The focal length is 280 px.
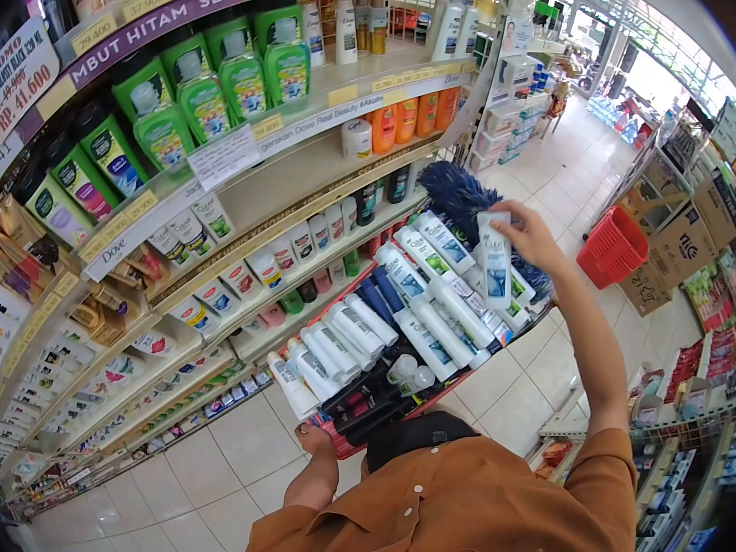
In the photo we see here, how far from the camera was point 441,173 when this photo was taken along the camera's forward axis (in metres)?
0.606

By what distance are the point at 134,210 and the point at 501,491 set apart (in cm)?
55.8

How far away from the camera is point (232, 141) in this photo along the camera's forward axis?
0.324m

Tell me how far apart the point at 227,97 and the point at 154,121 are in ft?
0.395

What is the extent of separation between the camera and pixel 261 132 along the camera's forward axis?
1.147 feet

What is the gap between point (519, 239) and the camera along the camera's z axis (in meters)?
0.369

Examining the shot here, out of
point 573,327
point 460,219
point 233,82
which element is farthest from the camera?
point 460,219

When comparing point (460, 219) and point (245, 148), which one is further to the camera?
point (460, 219)

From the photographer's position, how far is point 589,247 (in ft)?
4.448

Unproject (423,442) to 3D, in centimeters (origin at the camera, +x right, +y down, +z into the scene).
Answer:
(10.0, 28.8, 42.5)

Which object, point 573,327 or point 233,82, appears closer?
point 233,82

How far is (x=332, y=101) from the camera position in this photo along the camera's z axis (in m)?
0.380

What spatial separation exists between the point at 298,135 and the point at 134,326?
0.480 meters

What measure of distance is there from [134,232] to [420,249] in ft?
1.729

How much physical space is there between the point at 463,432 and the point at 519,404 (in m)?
0.972

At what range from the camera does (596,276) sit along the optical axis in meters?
1.388

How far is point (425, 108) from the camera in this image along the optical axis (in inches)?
22.98

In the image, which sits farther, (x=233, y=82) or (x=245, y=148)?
(x=245, y=148)

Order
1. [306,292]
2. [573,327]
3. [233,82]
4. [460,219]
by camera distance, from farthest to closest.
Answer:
[306,292], [460,219], [573,327], [233,82]

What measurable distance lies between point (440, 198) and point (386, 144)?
17.4 cm

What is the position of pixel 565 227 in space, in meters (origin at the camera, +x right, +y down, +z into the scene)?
(1.425, -0.348, 1.654)

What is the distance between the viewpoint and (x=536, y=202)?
177.6cm

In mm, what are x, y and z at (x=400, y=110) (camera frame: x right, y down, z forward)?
(76, -366, 546)
